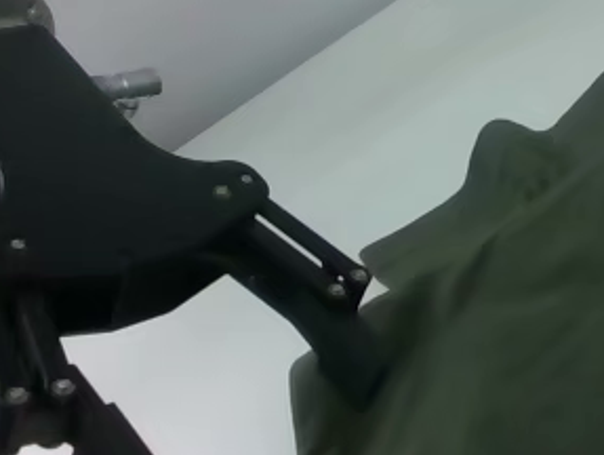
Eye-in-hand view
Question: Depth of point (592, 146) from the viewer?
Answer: 545 mm

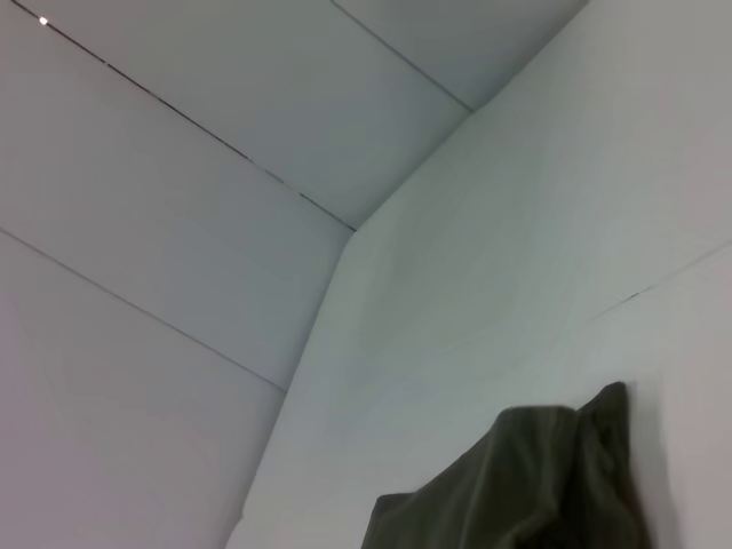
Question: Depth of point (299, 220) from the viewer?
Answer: 1309 mm

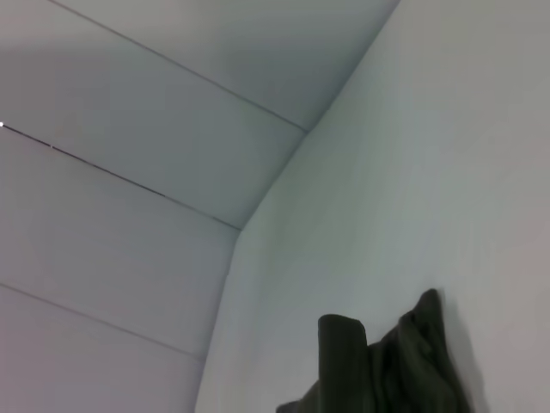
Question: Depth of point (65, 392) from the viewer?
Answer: 957 mm

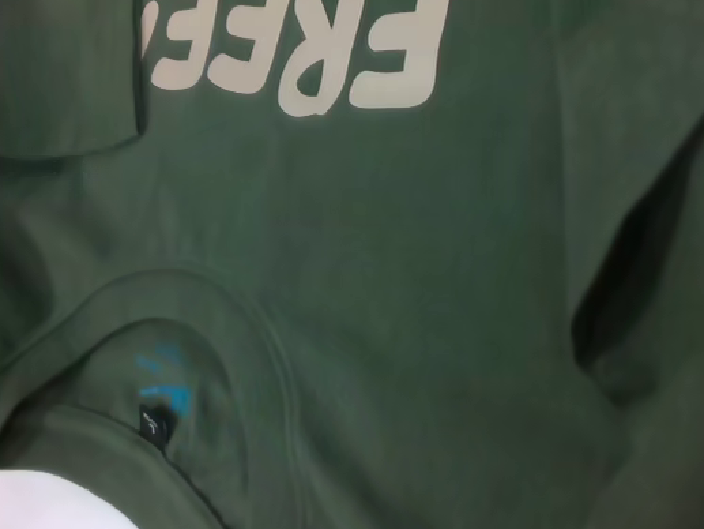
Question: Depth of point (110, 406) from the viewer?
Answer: 338 mm

